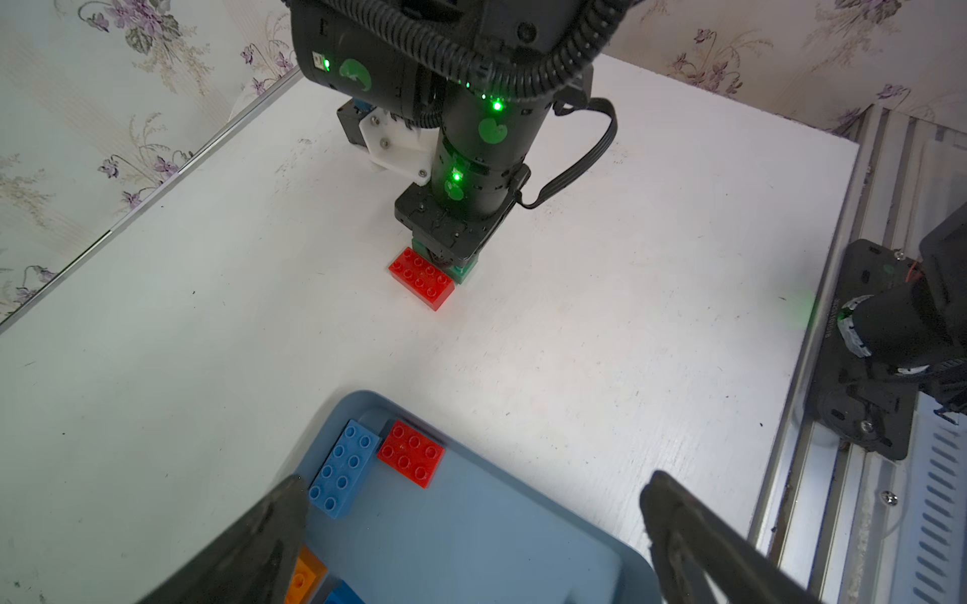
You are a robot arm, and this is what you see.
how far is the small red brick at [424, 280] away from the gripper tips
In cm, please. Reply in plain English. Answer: From the fingertips, the distance to the small red brick at [424, 280] comes to 26.7 centimetres.
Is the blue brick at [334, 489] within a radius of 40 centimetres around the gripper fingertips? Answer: Yes.
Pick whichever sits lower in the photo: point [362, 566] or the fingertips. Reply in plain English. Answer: Point [362, 566] is lower in the photo.
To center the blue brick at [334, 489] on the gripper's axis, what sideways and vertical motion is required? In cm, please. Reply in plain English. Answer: To center the blue brick at [334, 489] on the tool axis, the gripper moves 11.7 centimetres to the left and 16.8 centimetres down.
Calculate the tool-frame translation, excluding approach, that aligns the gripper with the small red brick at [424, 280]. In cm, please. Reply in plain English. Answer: The sideways and vertical offset from the gripper's axis to the small red brick at [424, 280] is 5.4 centimetres to the left and 5.4 centimetres down.
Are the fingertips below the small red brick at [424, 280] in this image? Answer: Yes.
